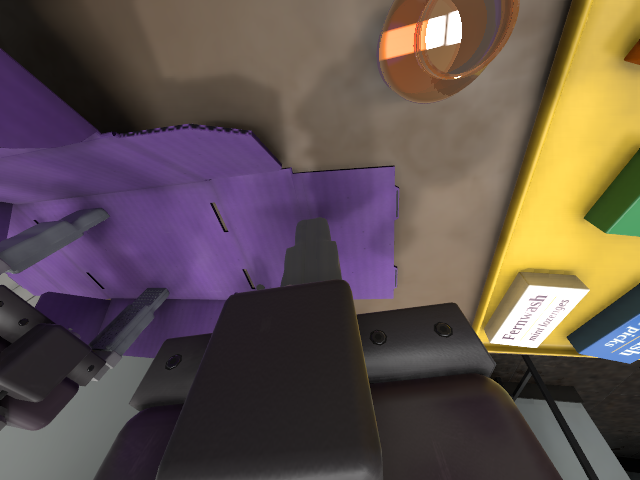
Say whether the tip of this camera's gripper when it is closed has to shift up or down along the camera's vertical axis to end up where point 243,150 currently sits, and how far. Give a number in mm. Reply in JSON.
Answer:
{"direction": "up", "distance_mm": 48}

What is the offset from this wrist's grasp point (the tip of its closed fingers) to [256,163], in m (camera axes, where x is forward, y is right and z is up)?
(-0.010, -0.037, 0.046)

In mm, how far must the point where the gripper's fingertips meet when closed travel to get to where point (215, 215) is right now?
94

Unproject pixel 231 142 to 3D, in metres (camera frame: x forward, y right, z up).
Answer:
(0.123, -0.047, 0.052)

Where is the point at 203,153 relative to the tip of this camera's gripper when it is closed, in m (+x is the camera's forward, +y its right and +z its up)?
(-0.024, -0.064, 0.047)

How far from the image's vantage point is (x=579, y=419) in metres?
1.465

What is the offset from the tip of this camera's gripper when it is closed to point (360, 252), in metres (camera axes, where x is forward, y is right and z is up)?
(0.035, 0.037, -0.013)

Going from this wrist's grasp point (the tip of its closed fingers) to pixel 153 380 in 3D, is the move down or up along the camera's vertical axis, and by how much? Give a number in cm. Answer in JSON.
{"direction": "down", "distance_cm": 4.2}

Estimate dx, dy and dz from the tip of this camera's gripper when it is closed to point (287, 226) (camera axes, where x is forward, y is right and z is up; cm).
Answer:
(3.1, -2.3, 0.8)

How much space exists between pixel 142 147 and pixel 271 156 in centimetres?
6.9

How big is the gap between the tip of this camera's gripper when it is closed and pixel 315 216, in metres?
0.027

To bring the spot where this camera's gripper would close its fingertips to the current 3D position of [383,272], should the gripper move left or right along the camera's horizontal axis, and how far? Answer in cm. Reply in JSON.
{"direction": "right", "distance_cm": 5.9}

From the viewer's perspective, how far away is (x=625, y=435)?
187.1 centimetres

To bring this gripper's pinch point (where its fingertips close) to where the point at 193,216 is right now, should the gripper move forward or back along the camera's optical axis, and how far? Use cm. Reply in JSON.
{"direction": "forward", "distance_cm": 4.1}

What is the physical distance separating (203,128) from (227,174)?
0.054 m

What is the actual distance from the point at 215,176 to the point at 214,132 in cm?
5.9

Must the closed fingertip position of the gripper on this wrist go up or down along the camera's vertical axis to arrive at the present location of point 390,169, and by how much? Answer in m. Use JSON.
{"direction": "up", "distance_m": 0.043}

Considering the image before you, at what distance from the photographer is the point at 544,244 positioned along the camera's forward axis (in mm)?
162

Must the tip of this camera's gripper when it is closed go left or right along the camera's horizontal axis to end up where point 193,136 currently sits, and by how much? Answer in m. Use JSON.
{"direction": "left", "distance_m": 0.060}

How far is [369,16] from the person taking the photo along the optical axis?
0.368 feet
